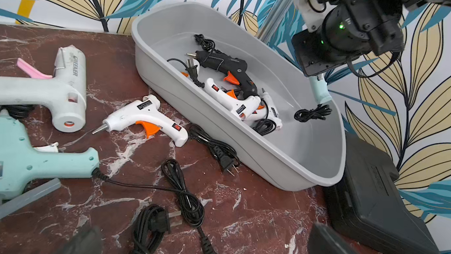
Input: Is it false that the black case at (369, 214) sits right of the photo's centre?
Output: no
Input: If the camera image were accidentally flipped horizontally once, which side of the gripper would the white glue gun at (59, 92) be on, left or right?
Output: right
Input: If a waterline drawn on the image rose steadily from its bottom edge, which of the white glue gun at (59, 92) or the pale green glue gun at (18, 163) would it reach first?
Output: the pale green glue gun
